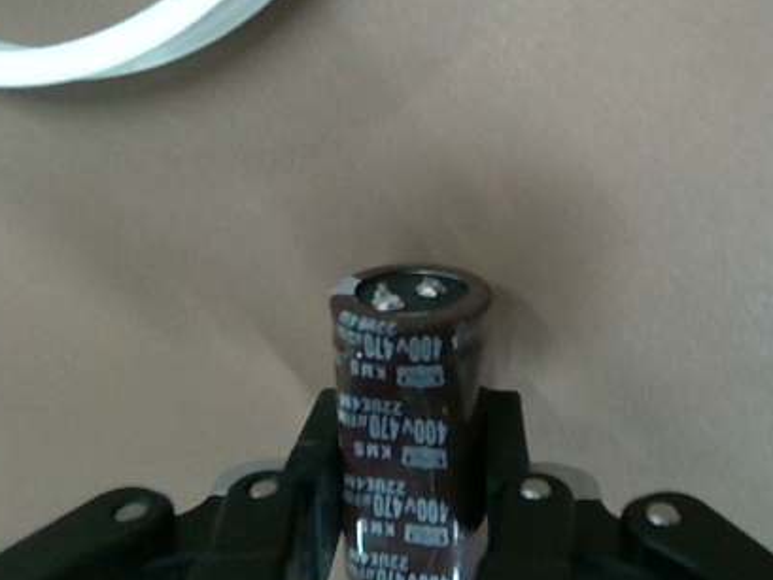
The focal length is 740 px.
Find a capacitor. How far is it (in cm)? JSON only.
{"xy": [409, 333], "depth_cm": 12.3}
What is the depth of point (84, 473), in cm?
18.9
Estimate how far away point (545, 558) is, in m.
0.094
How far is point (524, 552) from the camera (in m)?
0.096
